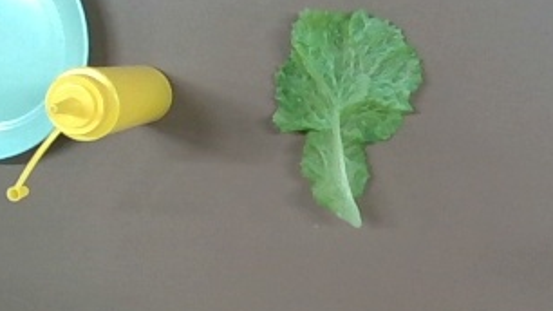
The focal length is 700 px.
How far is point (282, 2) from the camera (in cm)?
56.8
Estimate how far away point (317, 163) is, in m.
0.575
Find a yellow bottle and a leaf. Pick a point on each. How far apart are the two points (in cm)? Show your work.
Yellow bottle: at (91, 102), depth ≈ 43.5 cm
Leaf: at (347, 82), depth ≈ 56.2 cm
Offset across the image ≈ 16.4 cm
Depth offset = 56.2 - 43.5 = 12.7 cm
Total distance = √(offset across the image² + depth offset²) = √(16.4² + 12.7²) = 20.7 cm
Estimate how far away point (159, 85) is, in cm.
55.0
